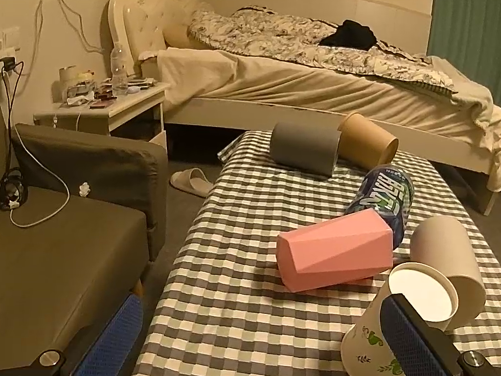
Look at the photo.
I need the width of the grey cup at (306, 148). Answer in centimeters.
6.8cm
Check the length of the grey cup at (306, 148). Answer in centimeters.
10.1cm
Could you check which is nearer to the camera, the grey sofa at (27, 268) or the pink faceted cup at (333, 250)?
the pink faceted cup
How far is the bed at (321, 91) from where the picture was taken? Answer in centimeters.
121.5cm
